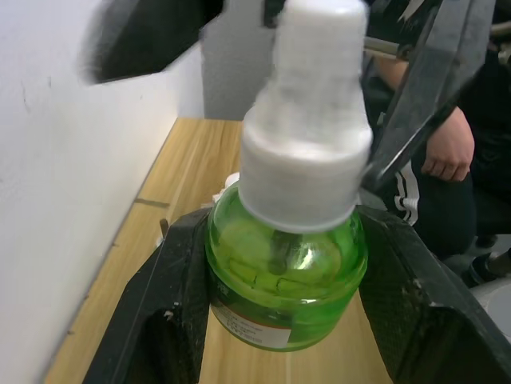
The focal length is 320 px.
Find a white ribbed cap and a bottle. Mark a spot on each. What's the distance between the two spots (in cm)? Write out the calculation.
White ribbed cap: at (307, 136), depth: about 5.6 cm
Bottle: at (286, 251), depth: about 6.4 cm
Gap across the image: about 2.2 cm
Depth gap = 6.4 - 5.6 = 0.8 cm
Distance = sqrt(gap across the image^2 + depth gap^2) = sqrt(2.2^2 + 0.8^2) = 2.3 cm
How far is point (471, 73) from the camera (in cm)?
7.1
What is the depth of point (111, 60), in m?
0.082
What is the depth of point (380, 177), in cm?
6.8
